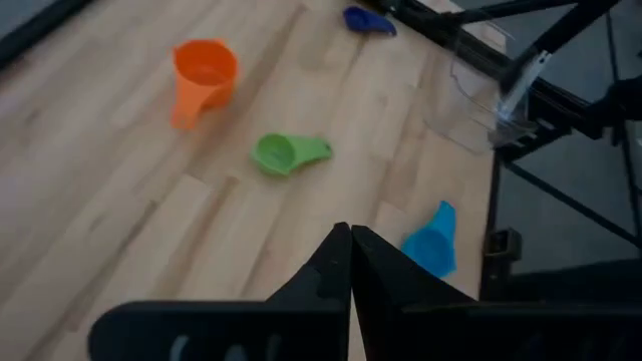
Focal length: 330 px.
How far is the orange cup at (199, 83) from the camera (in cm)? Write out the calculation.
Actual span ≈ 7.1 cm
Endpoints: (177, 83), (233, 85)
Span in the image = √((233 - 177)² + (85 - 83)²) = 56 px
Distance = focal length · actual span / span in the image = 330 · 7.1 / 56 = 41.8 cm
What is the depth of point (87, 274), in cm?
34.8
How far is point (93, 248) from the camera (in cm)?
36.0
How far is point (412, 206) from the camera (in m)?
0.532
